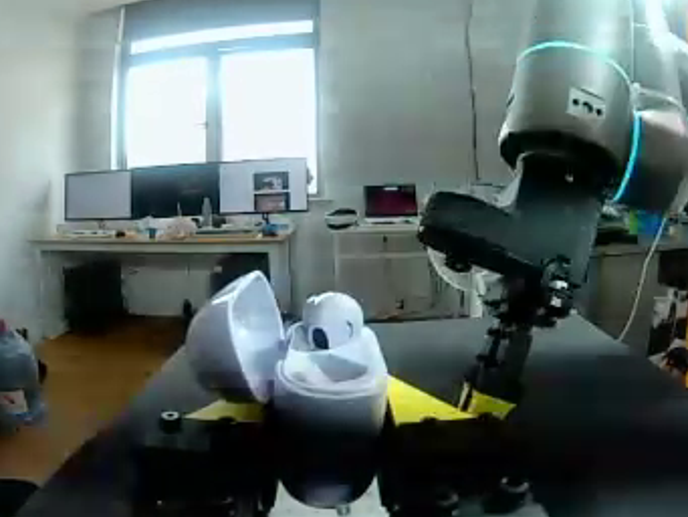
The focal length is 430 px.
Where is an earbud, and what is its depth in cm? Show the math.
Pixel: (331, 316)
Edges: (303, 322), (362, 322)
Size in pixels = 362 - 303 = 59 px
Real size ≈ 1.6 cm
Depth = focal length * real size / size in pixels = 430 * 1.6 / 59 = 11.7 cm
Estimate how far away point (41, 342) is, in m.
2.38
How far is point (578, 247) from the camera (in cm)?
23.0
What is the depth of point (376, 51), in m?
2.83
